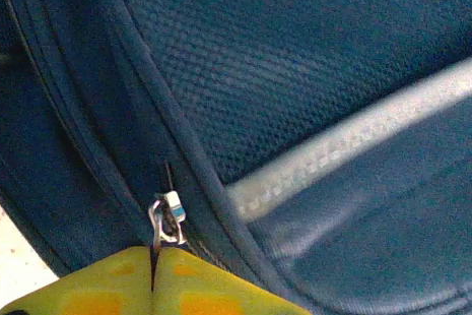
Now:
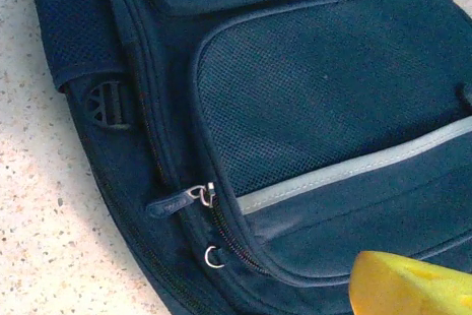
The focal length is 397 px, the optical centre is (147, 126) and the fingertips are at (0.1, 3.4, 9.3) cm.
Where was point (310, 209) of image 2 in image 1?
[373, 181]
